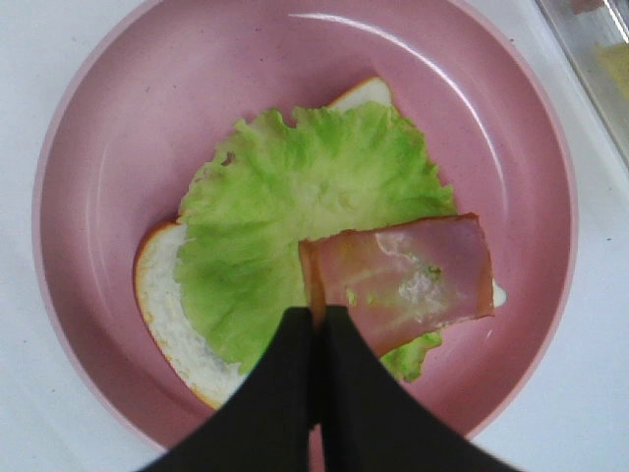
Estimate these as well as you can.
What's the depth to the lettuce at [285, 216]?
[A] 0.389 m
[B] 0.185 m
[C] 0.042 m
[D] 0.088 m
B
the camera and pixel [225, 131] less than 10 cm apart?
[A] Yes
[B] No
B
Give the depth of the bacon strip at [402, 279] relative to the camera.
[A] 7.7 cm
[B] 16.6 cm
B
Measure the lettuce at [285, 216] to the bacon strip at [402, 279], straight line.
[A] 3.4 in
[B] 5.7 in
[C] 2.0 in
C
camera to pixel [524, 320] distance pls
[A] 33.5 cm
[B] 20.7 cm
B
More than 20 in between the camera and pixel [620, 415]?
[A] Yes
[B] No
B
